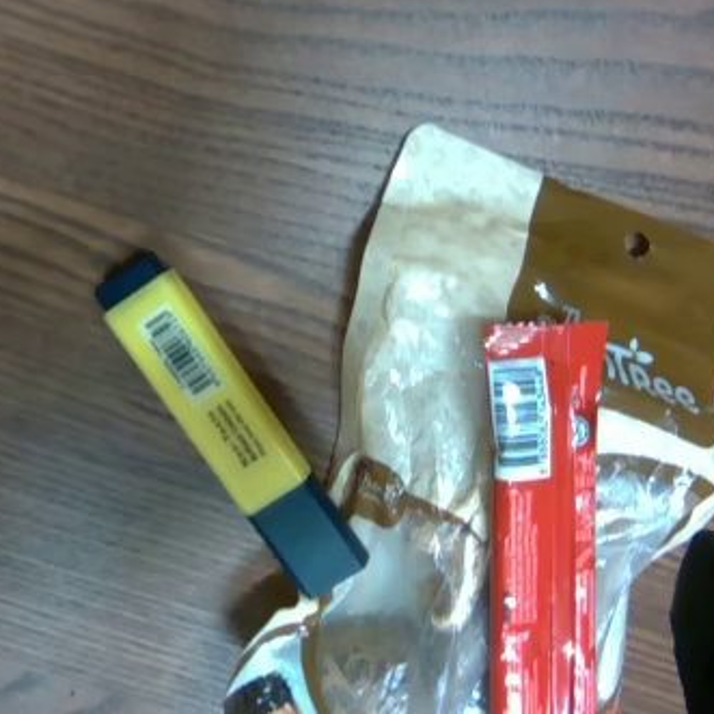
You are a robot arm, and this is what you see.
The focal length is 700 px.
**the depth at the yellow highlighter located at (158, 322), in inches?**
about 8.0in

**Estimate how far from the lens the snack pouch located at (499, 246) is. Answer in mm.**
about 203mm

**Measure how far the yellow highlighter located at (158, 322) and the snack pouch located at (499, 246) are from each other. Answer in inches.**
about 4.0in

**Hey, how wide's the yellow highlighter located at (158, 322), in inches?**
about 0.9in

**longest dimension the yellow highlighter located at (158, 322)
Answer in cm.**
about 11.6cm

